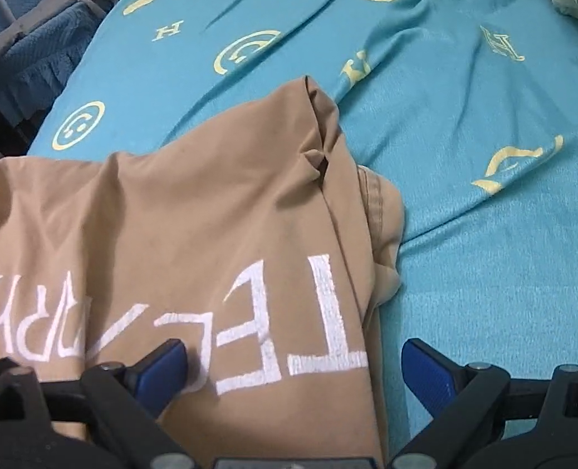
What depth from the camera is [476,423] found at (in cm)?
6.7

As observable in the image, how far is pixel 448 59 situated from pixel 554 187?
5.81 inches

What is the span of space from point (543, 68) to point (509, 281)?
0.224 m

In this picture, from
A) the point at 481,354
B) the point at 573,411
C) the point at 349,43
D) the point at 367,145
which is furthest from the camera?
the point at 349,43

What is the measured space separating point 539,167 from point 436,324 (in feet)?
0.399

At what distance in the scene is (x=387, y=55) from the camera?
1.015 ft

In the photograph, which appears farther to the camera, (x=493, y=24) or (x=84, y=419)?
(x=493, y=24)

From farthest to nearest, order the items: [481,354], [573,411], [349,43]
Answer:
[349,43]
[481,354]
[573,411]

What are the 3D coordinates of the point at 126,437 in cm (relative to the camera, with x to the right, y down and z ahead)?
(-2.9, 3.5, 6.2)

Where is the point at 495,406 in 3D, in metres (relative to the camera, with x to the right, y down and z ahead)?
(0.044, 0.037, 0.076)

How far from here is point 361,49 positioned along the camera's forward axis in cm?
30.3

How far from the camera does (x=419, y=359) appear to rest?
0.121 m

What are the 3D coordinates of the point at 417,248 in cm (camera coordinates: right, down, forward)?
(6.4, 0.7, 20.0)

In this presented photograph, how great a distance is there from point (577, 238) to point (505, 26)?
26.4 cm

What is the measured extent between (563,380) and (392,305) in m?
0.111

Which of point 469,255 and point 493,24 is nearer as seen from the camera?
point 469,255

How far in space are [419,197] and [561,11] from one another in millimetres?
317

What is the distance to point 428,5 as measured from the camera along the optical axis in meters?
0.349

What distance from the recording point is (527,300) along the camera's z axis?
6.69 inches

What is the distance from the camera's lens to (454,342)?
0.168 metres

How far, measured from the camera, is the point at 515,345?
0.520 feet

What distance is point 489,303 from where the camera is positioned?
0.571ft

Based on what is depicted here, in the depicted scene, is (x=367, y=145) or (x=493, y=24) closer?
(x=367, y=145)
